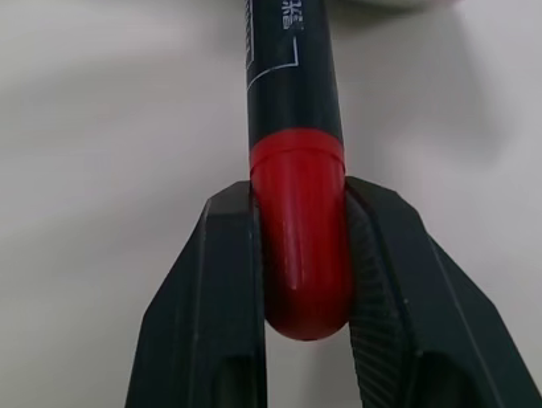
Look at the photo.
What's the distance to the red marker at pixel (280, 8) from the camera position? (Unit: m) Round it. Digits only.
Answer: 0.10
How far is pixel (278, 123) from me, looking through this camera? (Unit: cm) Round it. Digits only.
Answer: 9
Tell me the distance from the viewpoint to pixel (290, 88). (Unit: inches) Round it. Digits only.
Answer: 4
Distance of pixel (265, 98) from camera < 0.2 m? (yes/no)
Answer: Yes.
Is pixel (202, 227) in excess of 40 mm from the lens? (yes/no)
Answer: Yes.
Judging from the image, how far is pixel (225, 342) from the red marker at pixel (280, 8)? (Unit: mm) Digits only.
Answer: 69
